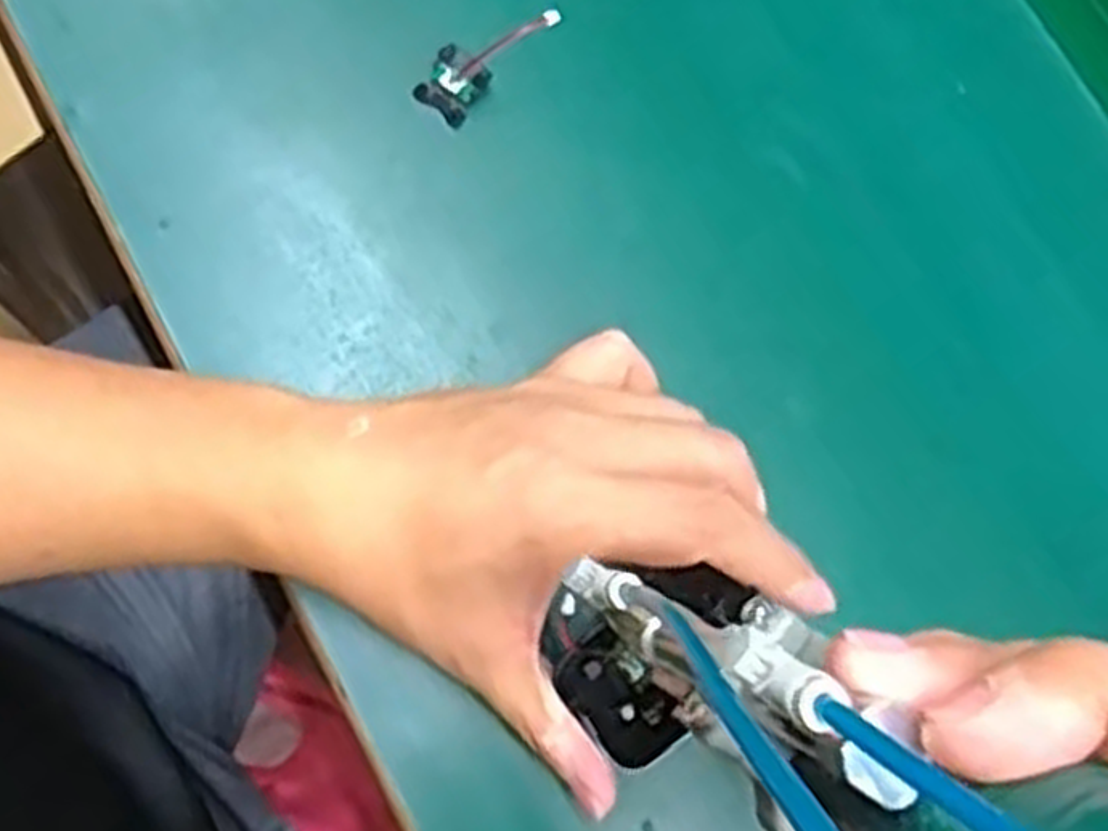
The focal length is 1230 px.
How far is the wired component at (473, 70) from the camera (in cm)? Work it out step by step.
Edges: (557, 9), (445, 124)
Real span ≈ 5.8 cm
Span in the image = √((557 − 445)² + (124 − 9)²) = 161 px
Depth = focal length × real span / span in the image = 1230 × 5.8 / 161 = 44.3 cm
